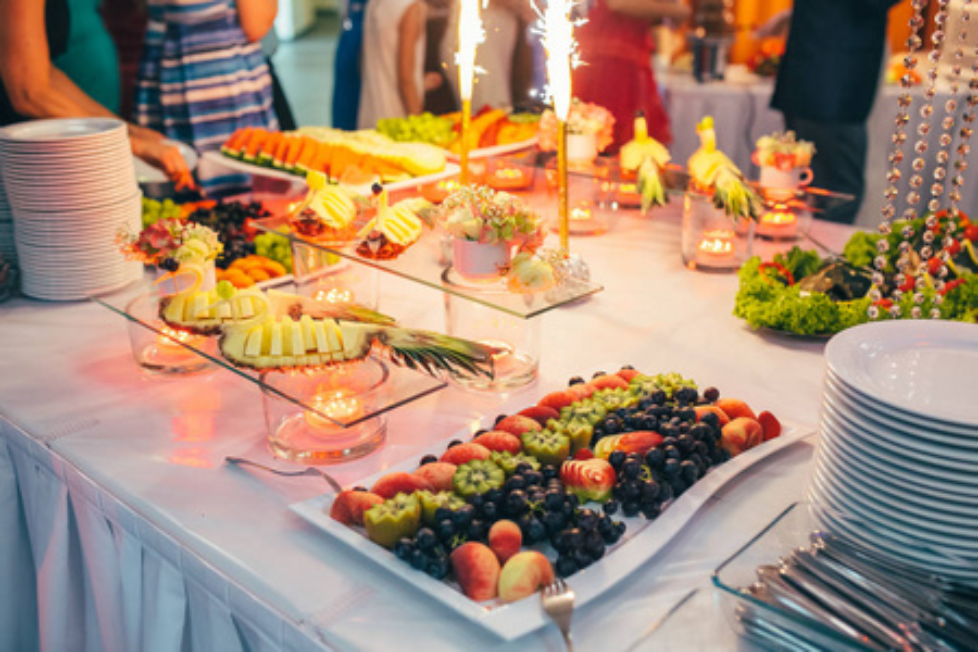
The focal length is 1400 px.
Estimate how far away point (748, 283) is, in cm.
192.1
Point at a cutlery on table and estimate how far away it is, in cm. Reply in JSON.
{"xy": [287, 474], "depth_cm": 150.5}
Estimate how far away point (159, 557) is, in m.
1.47
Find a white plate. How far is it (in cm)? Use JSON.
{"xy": [583, 581], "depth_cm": 130.0}
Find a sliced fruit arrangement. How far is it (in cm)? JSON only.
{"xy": [553, 481], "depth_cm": 138.3}
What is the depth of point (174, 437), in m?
1.61
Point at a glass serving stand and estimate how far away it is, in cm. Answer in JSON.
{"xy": [287, 383], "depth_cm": 152.2}
